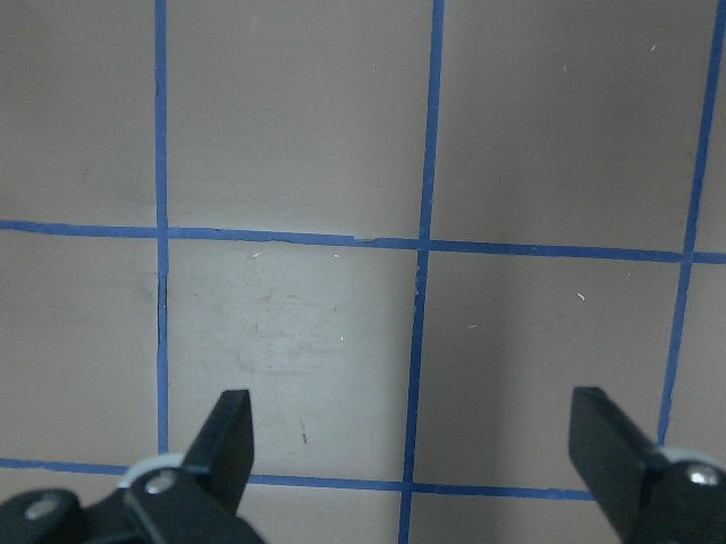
* **the spot at pixel [43, 498] compared to the spot at pixel [599, 239], nearer:** The spot at pixel [43, 498].
* **the spot at pixel [641, 40] z-depth:** 0.456 m.
* **the spot at pixel [650, 343] camera depth:** 0.494 m.
* **sensor-to-spot at pixel [474, 342] distance:** 0.497 m.
